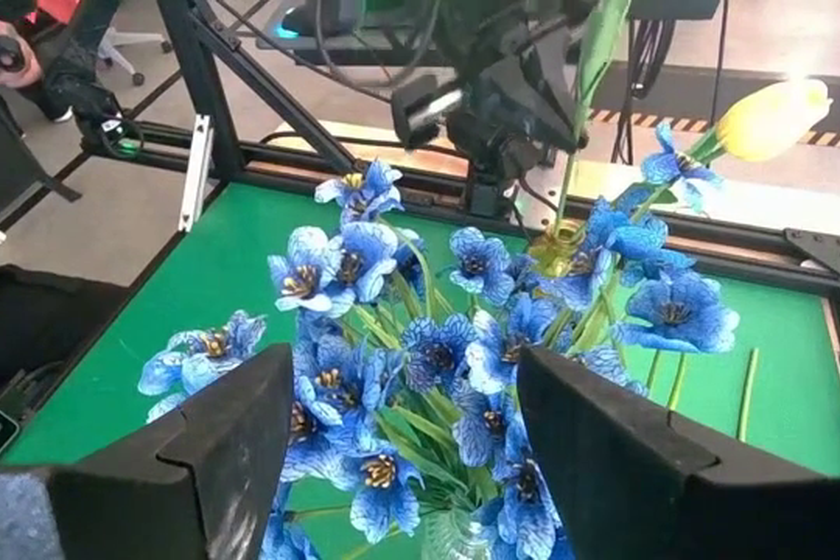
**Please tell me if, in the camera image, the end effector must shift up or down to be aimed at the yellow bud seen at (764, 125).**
up

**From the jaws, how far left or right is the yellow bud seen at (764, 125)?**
148 mm right

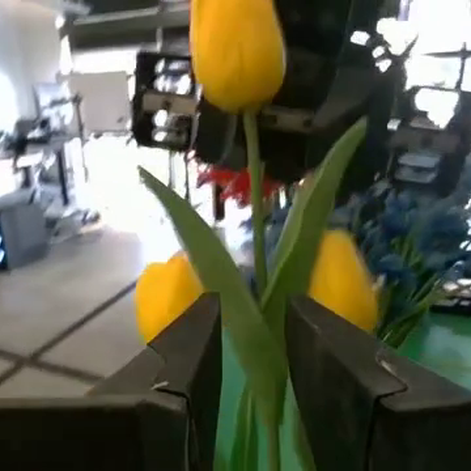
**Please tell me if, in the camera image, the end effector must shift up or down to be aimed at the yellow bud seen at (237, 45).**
up

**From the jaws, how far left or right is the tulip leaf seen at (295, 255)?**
19 mm right

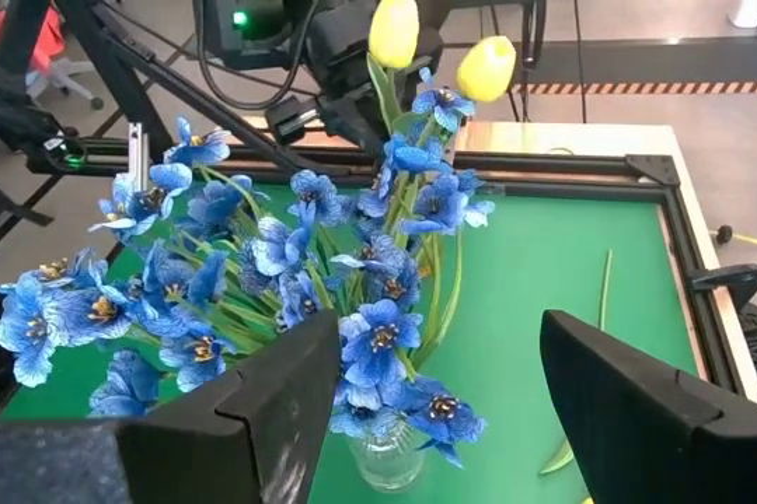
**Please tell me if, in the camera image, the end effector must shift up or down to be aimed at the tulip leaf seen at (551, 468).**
down

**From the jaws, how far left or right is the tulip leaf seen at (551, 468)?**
127 mm right

